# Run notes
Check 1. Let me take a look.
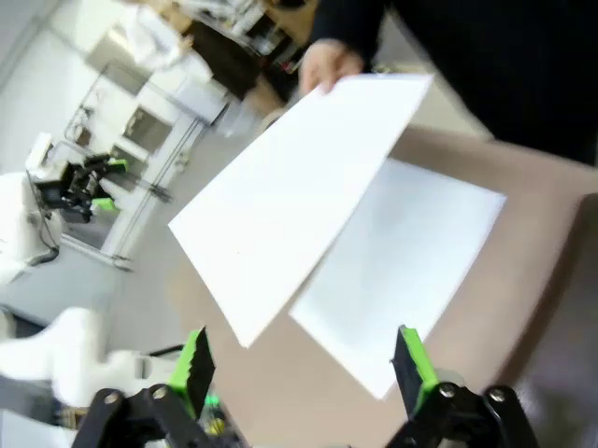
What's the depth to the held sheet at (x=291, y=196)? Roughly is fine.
34 centimetres
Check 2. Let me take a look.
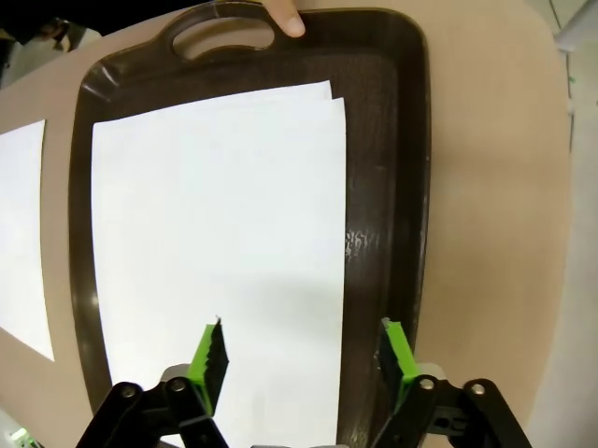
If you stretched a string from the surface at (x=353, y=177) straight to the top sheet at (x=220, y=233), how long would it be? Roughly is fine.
10 centimetres
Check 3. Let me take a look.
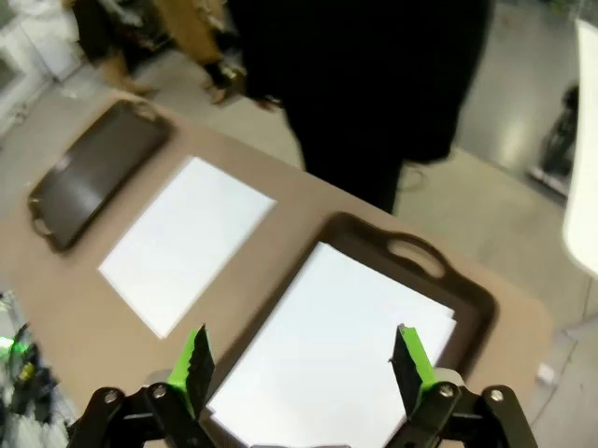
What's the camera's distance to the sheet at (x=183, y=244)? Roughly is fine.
56 centimetres
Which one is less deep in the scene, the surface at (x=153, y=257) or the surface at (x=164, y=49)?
The surface at (x=153, y=257)
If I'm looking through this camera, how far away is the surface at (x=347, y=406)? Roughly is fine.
40 centimetres
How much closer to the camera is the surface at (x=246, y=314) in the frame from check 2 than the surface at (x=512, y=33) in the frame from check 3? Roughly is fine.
193 centimetres
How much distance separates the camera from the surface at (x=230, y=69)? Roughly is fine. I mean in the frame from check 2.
22 centimetres
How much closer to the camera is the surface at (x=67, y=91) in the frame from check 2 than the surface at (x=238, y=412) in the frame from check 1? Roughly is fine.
24 centimetres
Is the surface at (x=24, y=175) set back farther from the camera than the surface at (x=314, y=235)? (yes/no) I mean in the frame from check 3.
Yes
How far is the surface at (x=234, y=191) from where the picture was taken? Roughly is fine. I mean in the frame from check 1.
39 centimetres
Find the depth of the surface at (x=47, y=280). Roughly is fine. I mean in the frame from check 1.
369 centimetres
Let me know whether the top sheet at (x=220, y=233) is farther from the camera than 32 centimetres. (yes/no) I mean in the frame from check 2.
No
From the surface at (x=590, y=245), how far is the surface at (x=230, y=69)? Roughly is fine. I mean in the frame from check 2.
30 centimetres
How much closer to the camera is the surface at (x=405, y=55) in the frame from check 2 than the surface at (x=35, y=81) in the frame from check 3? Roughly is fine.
266 centimetres
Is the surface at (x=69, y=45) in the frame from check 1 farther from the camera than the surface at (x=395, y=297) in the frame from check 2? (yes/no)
Yes
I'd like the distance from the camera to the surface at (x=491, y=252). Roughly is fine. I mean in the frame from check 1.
35 centimetres
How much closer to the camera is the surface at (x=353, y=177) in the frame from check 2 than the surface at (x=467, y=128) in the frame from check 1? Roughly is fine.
127 centimetres
